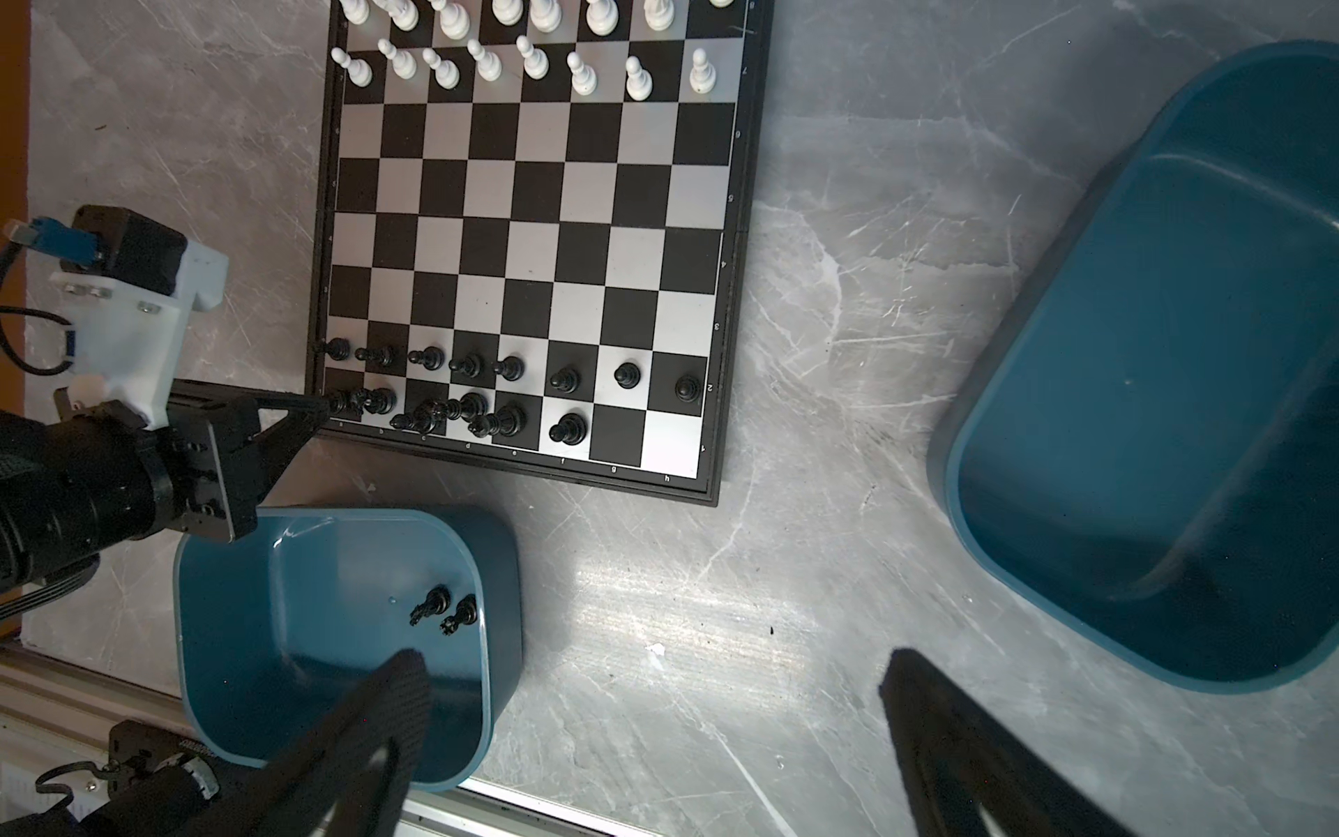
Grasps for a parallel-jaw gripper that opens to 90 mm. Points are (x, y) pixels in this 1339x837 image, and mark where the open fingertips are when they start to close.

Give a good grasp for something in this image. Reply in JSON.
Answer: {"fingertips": [[531, 420], [610, 438]]}

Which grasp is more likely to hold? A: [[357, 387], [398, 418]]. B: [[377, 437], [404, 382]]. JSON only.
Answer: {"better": "A", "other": "slips"}

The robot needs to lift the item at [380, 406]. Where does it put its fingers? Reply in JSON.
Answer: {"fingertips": [[368, 431], [389, 373]]}

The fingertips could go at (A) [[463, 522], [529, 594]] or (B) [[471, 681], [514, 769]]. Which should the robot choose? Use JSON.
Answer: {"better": "B", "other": "finger_hits_object"}

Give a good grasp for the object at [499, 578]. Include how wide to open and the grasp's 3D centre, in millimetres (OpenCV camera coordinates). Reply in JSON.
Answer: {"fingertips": [[466, 640], [544, 568]], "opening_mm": 75, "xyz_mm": [-98, 123, 308]}

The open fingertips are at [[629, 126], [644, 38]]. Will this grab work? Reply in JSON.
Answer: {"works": true}

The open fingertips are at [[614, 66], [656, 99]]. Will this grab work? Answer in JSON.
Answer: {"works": true}

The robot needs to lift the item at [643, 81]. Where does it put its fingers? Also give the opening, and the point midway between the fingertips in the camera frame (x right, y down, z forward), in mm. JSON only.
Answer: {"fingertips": [[633, 111], [638, 53]], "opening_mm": 33, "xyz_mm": [-11, -187, 291]}

